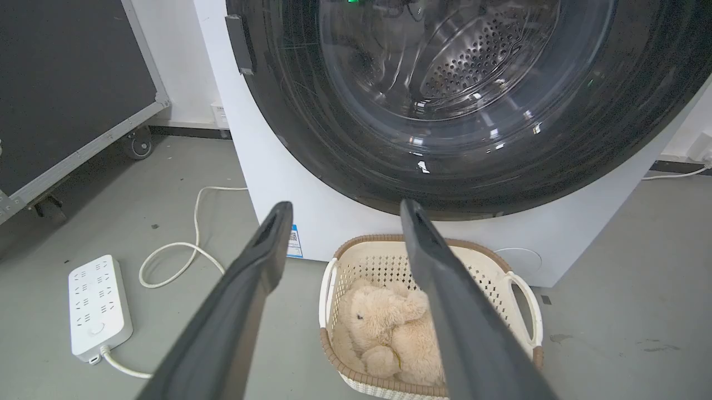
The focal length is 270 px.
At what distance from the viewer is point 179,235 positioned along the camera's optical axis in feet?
2.34

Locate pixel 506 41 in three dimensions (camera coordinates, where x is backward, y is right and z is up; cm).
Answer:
(-32.0, 18.5, 18.3)

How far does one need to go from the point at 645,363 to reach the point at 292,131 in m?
0.73

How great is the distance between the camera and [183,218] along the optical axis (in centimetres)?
76.1

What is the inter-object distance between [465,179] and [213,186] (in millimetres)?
779

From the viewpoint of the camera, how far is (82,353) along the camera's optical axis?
460mm

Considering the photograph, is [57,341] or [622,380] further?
[57,341]

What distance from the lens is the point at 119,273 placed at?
24.19 inches

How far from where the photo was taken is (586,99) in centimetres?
29.1

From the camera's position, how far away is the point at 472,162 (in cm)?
36.0

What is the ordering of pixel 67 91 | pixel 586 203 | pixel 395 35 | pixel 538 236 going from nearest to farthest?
pixel 395 35
pixel 586 203
pixel 538 236
pixel 67 91

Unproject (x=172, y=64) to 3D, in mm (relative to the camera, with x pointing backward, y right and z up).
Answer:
(-944, -643, 461)

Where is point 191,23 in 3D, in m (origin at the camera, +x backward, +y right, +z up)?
(-0.844, -0.517, 0.545)

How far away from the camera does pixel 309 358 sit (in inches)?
18.70

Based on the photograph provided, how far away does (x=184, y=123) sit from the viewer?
43.18 inches

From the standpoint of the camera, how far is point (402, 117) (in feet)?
1.30

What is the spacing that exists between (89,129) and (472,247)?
3.512 feet

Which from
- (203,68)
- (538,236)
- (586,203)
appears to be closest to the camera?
(586,203)

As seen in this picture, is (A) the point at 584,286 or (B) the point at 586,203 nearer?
(B) the point at 586,203

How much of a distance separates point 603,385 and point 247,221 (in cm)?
81.9

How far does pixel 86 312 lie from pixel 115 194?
47.6 centimetres

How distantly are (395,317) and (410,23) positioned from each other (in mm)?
399

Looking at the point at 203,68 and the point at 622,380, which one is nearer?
the point at 622,380
